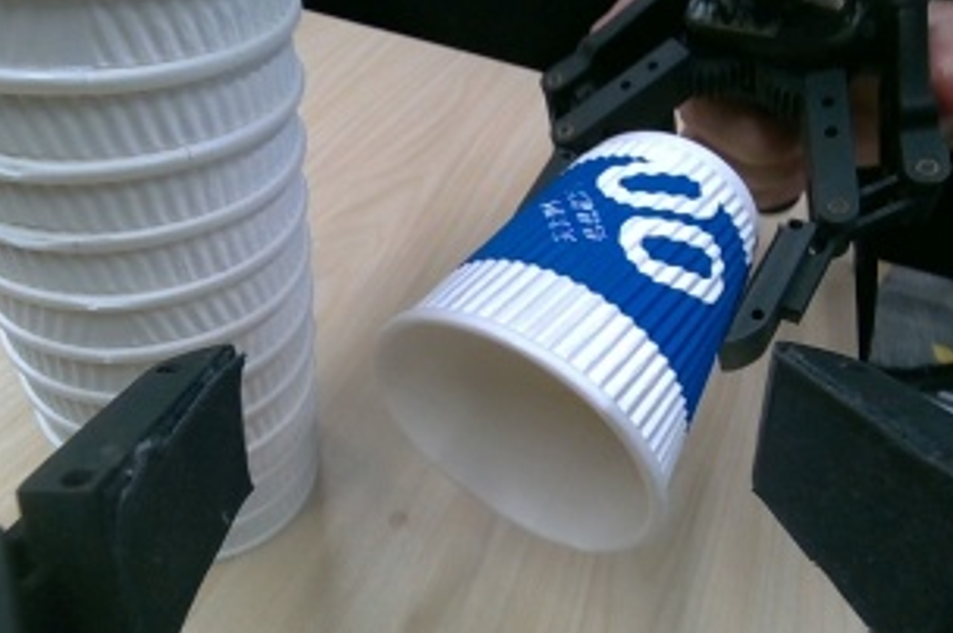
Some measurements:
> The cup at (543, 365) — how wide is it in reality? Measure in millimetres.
~61 mm
